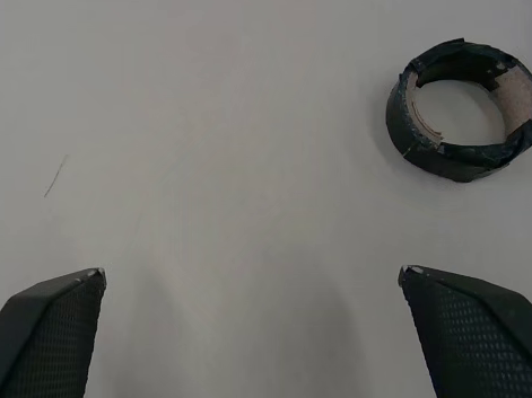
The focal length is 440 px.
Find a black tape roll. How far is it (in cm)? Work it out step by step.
Position in the image: (459, 59)
Edges: (405, 156), (521, 63)
Apparent span = sqrt((521 - 405)^2 + (156 - 63)^2) = 149 px
Actual span ≈ 4.3 cm
Distance from the camera = focal length * actual span / apparent span = 440 * 4.3 / 149 = 12.7 cm
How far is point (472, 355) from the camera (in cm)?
7.4
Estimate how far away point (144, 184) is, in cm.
13.7
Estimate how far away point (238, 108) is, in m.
0.143
